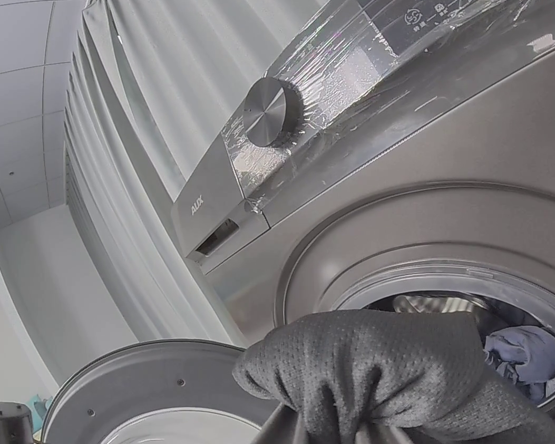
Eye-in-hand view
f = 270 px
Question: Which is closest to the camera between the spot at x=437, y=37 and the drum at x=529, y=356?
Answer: The spot at x=437, y=37

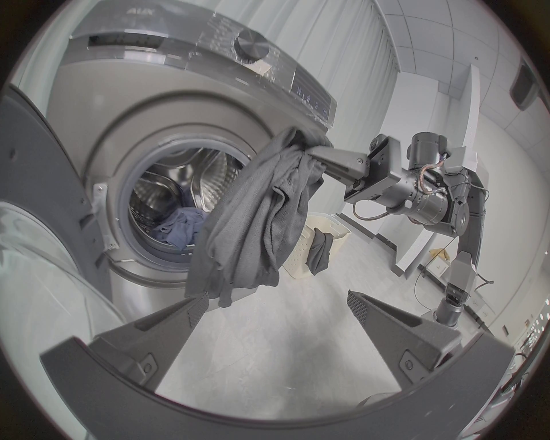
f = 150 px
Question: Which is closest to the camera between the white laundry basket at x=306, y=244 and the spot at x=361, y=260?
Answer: The white laundry basket at x=306, y=244

